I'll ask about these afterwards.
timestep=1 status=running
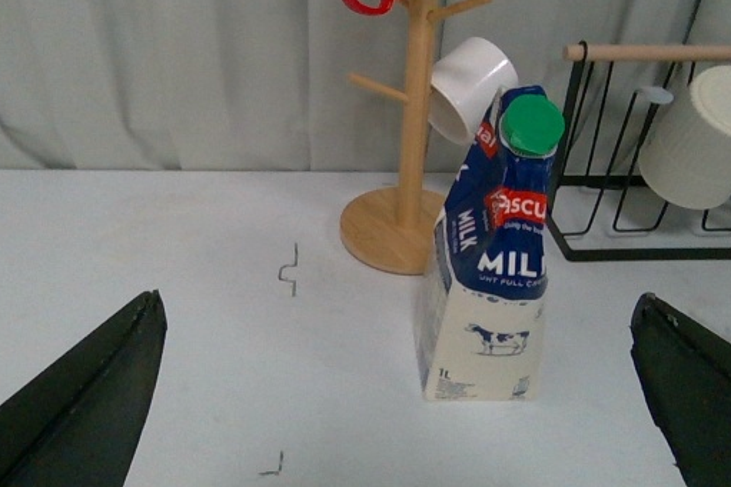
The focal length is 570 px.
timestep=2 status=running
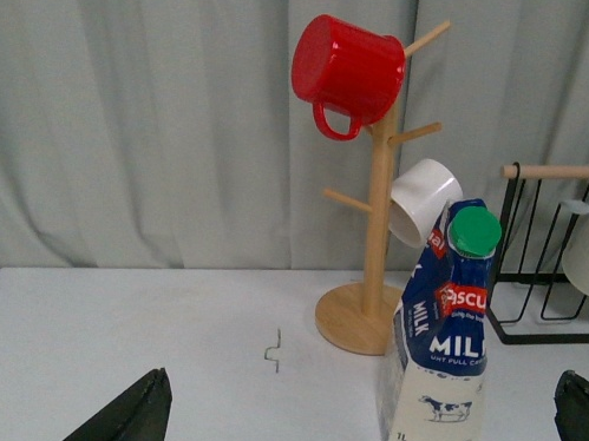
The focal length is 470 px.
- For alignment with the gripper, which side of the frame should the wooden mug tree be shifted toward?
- left
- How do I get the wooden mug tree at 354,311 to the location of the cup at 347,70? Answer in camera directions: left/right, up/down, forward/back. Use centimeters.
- 2.2 cm left / 19.5 cm up / 18.0 cm back
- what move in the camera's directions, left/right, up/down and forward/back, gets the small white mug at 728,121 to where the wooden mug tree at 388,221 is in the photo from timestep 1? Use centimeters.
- 23.6 cm left / 8.2 cm down / 12.2 cm forward
